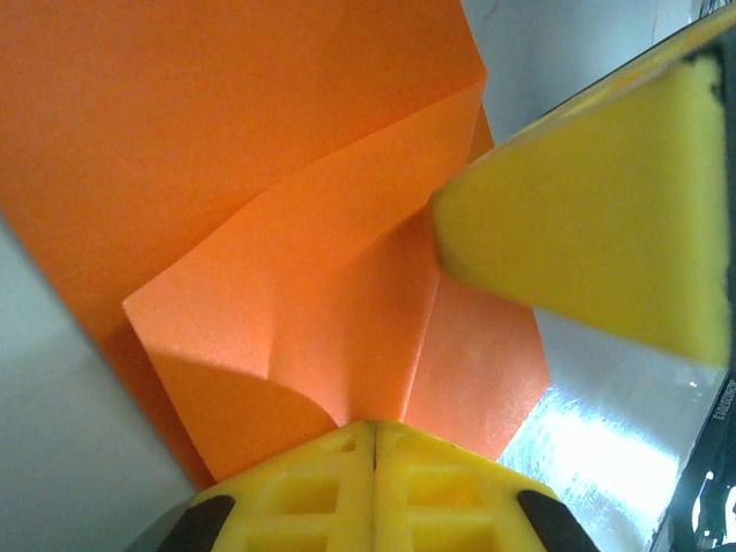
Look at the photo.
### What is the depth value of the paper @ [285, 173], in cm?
It's 7.7 cm away.

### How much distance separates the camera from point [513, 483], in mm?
The camera is 66 mm from point [513, 483].

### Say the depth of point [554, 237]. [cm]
Roughly 6.1 cm from the viewpoint.

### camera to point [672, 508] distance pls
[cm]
It's roughly 25.5 cm from the lens.

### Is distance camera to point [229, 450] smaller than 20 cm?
Yes.

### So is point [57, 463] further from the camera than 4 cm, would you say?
Yes.

